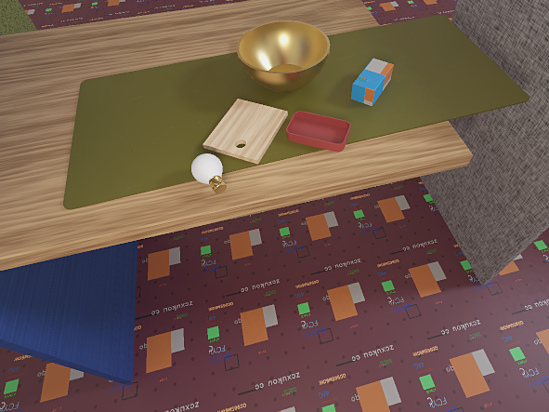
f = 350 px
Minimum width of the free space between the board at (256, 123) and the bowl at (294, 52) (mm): 27 millimeters
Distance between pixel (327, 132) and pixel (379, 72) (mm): 133 millimeters
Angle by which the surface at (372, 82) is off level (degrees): 1 deg
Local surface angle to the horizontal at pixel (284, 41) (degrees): 61 deg
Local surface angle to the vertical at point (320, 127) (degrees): 88 deg
